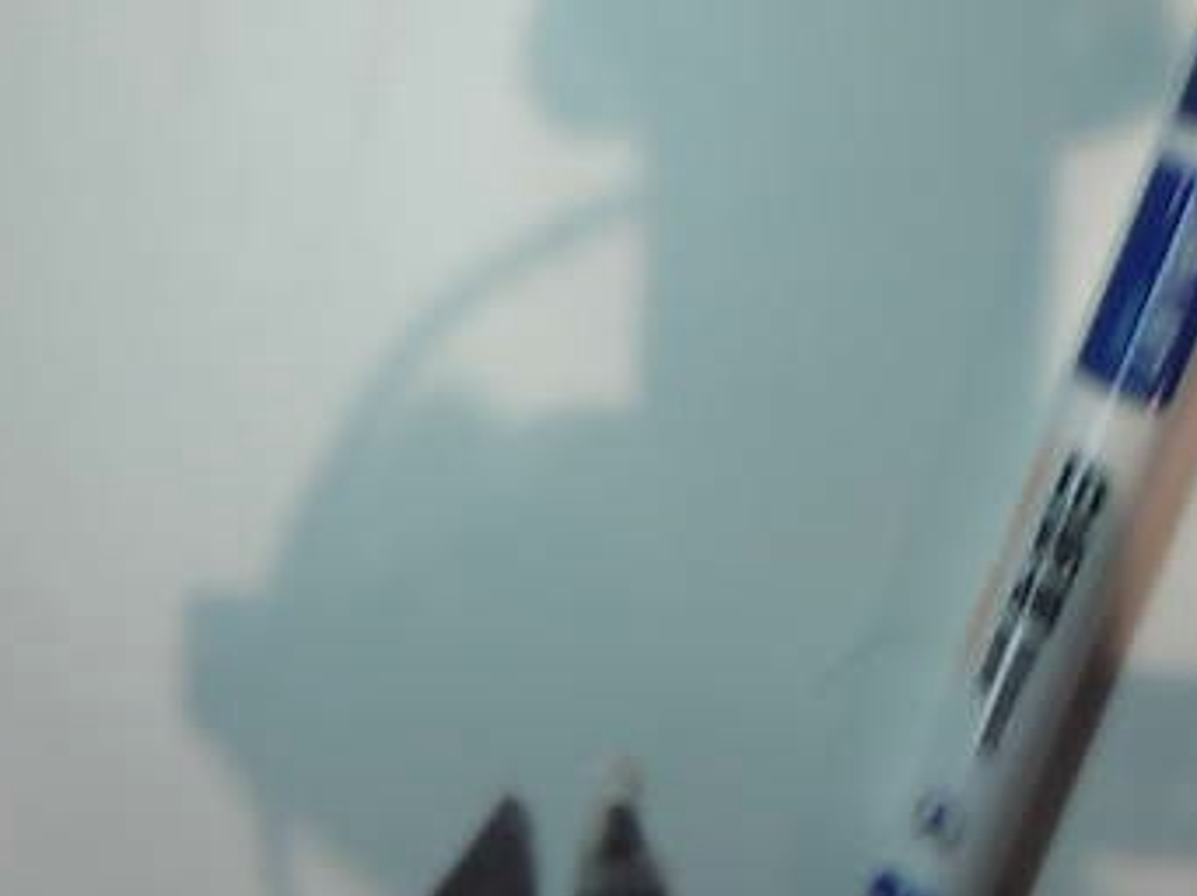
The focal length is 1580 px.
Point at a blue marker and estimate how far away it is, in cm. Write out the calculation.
Position in the image: (1142, 400)
Endpoints: (1062, 396), (1159, 436)
Size in the image = sqrt((1159 - 1062)^2 + (436 - 396)^2) = 105 px
True size ≈ 1.3 cm
Depth = focal length * true size / size in the image = 1580 * 1.3 / 105 = 19.6 cm
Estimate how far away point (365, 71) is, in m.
0.24
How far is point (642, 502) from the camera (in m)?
0.23
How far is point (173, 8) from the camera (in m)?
0.24
